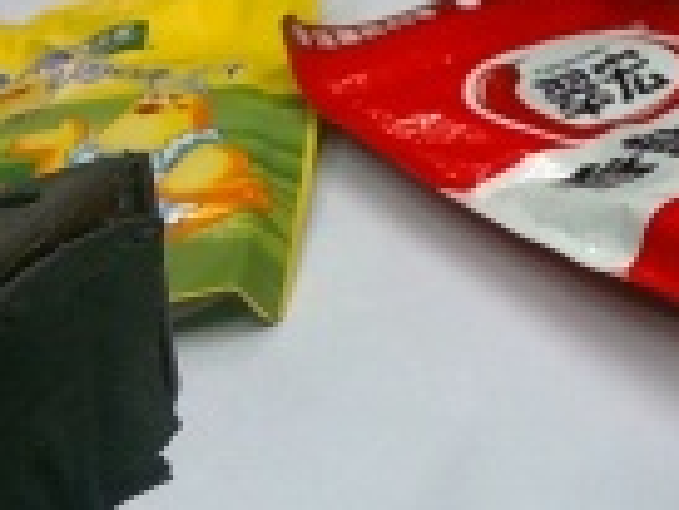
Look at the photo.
1. What depth does the camera see the point at (418, 408) at? Answer in a sentence.
In this image, the depth of the point at (418, 408) is roughly 237 mm.
2. Checking: how far is the point at (265, 7) from my camera right now? Answer in a sentence.
The camera depth at the point at (265, 7) is 388 mm.
3. Which is nearer to us in this shot, the point at (473, 408) or the point at (280, 299)? Answer in a sentence.
In the depth comparison of the point at (473, 408) and the point at (280, 299), the closer one is the point at (473, 408).
4. From the camera, how far is the point at (651, 319)? Answer in a sentence.
In camera coordinates, the point at (651, 319) has a depth of 245 mm.
5. What is the direct line distance between the point at (280, 299) and the point at (473, 408)? Answer in a sentence.
The estimated distance from the point at (473, 408) to the point at (280, 299) is 61 mm.
6. Is the point at (319, 363) less than 100 mm out from the lens?
No
7. What distance separates the point at (170, 121) from the camera? Answer in a sentence.
The camera depth at the point at (170, 121) is 318 mm.
8. How far from the point at (319, 363) is the point at (418, 408)? Answer in a sentence.
Measured in 3D, the distance from the point at (418, 408) to the point at (319, 363) is 29 mm.
